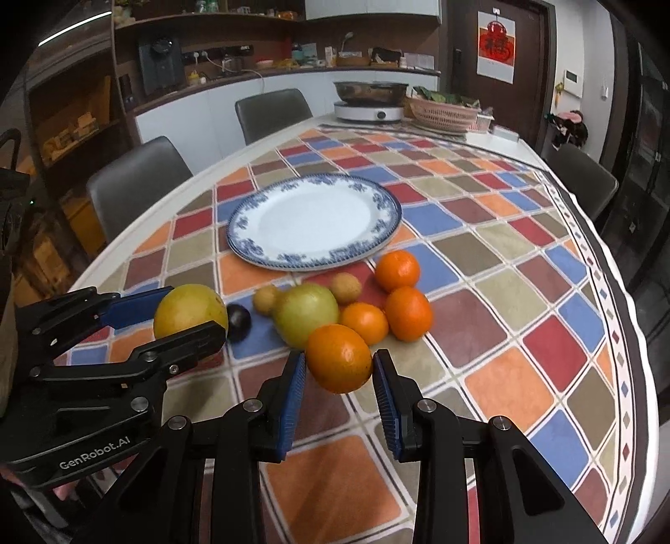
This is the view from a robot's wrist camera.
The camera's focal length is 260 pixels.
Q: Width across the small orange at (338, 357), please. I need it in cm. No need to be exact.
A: 3 cm
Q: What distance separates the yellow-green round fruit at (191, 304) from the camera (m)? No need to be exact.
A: 0.13 m
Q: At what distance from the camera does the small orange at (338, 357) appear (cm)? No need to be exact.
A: 11 cm
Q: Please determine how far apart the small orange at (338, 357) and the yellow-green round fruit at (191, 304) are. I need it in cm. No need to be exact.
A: 8 cm
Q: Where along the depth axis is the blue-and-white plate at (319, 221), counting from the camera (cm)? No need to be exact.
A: 31 cm
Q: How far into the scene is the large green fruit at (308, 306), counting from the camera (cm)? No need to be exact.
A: 17 cm
